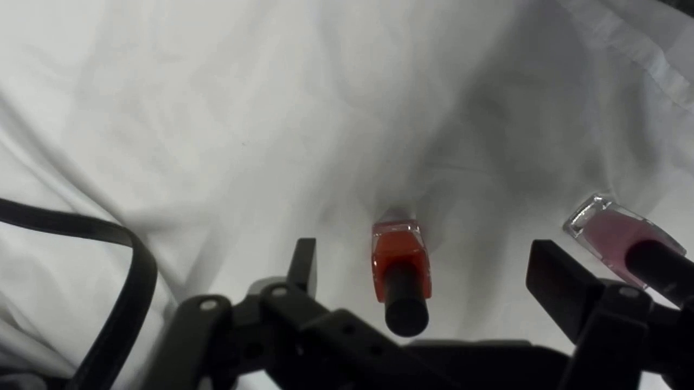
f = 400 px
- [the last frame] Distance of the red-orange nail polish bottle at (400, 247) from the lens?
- About 0.195 meters.
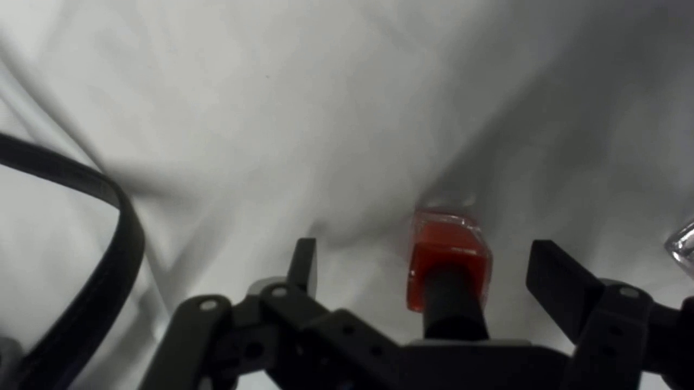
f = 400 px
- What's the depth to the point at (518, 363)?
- About 0.089 meters.
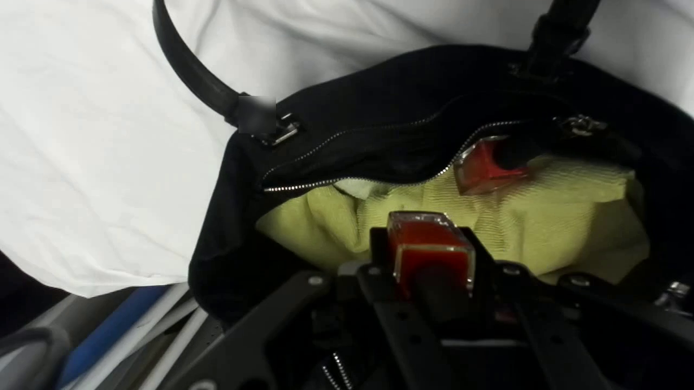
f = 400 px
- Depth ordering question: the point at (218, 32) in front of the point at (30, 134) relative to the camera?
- Yes.
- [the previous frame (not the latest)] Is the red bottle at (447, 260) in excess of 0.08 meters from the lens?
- Yes.
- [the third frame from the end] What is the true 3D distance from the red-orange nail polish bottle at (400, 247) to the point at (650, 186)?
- About 0.139 meters.
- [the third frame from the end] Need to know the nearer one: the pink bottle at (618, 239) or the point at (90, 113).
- The pink bottle at (618, 239).
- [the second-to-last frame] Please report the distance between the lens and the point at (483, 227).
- About 0.175 meters.
